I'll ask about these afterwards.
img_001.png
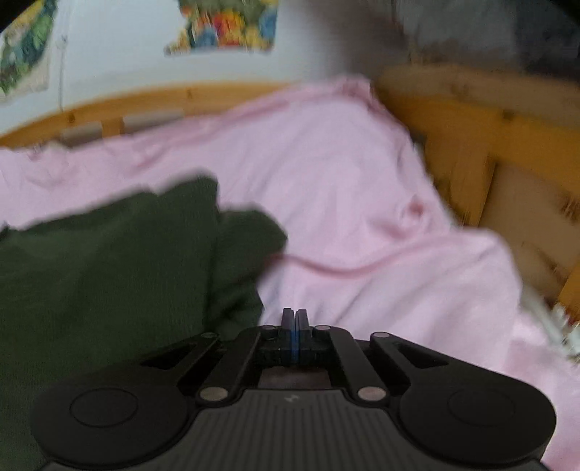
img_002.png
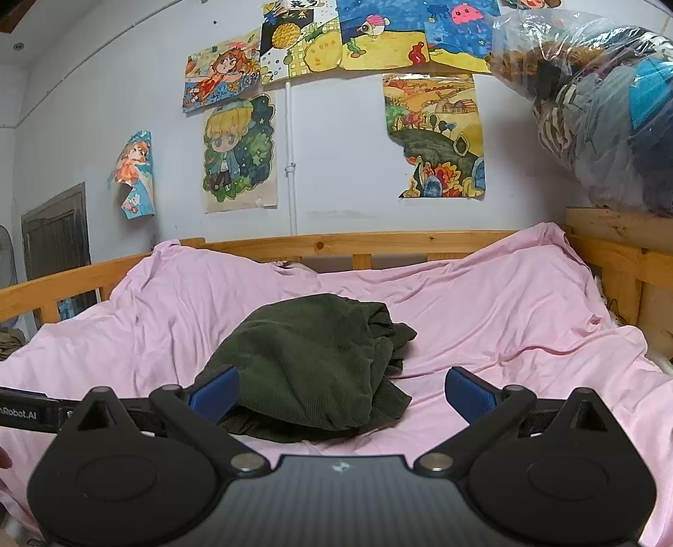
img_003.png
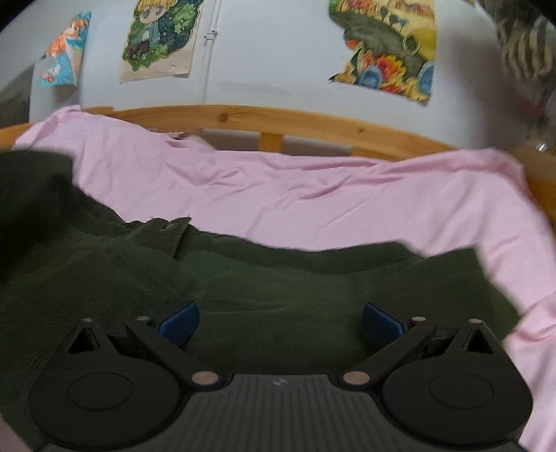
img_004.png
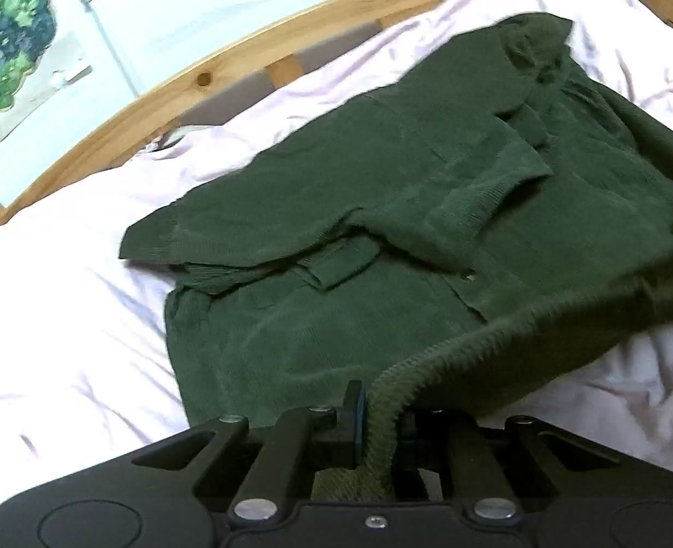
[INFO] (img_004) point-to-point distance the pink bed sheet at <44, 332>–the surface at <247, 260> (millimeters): 202
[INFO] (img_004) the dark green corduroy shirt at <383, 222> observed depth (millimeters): 319
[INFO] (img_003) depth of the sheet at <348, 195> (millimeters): 410
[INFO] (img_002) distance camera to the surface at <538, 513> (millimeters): 34
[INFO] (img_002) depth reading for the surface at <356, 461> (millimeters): 55
